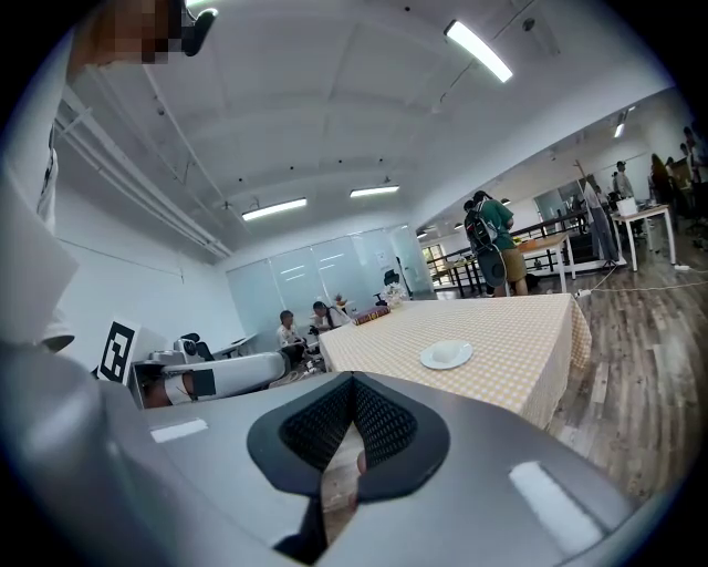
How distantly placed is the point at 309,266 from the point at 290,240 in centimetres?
81.3

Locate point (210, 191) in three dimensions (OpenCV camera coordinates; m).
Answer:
(-2.711, -1.809, 2.322)

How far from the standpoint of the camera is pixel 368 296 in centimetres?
421.5

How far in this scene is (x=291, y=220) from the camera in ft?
13.076

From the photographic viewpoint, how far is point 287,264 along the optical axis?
12.683 ft

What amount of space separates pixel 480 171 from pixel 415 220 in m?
2.393

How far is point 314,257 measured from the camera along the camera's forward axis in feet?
13.234

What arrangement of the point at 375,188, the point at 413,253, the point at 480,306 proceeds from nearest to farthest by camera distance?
the point at 480,306 → the point at 375,188 → the point at 413,253

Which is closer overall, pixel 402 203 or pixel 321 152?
pixel 321 152

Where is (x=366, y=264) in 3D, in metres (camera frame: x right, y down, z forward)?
(0.321, -0.593, 4.336)

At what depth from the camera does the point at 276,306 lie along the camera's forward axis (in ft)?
12.112

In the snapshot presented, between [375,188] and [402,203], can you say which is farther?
[402,203]

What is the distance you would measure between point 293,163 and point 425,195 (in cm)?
339.9

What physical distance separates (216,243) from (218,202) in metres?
0.863

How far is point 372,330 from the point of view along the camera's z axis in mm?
954

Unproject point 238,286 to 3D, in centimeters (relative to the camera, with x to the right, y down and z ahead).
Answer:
(-277.4, -1.4, 354.1)

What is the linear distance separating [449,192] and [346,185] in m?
2.575

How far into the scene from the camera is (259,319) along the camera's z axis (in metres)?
3.570

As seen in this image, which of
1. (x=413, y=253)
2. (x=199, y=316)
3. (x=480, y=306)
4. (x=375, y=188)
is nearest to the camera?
(x=480, y=306)

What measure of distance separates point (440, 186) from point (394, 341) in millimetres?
4419

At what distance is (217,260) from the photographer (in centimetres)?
345.6

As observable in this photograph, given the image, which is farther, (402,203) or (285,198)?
(402,203)

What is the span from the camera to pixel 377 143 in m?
2.854
